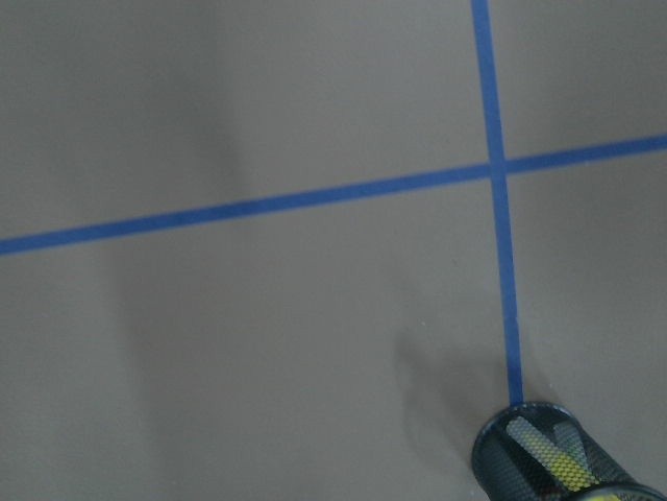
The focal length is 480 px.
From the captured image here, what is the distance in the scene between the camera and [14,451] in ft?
1.093

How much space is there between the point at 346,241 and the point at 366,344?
7.2cm

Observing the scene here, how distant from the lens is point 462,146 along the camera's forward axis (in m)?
0.306

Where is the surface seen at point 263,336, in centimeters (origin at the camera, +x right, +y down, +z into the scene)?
(-4.7, 5.6, 32.4)

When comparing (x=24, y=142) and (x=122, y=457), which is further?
(x=122, y=457)

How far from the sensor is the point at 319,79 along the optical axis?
0.296 meters

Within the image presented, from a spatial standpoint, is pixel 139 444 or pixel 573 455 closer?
pixel 573 455

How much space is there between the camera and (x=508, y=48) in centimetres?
29.6

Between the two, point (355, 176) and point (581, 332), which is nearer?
point (355, 176)

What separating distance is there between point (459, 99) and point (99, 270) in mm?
253

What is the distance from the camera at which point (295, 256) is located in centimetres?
31.5

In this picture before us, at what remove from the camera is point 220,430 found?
33.5cm

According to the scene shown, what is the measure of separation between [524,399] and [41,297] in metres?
0.334

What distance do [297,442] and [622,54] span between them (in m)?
0.330

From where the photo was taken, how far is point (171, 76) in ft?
0.962

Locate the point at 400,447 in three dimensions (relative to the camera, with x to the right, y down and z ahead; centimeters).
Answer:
(4.7, 13.7, 34.2)

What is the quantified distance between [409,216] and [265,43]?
5.45 inches

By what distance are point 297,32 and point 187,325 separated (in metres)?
0.198

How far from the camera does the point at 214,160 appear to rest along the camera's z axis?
303 mm

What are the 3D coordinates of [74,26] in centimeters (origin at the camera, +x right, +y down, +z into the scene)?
(-15.4, -13.4, 28.7)

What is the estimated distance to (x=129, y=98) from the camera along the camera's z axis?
0.967 feet
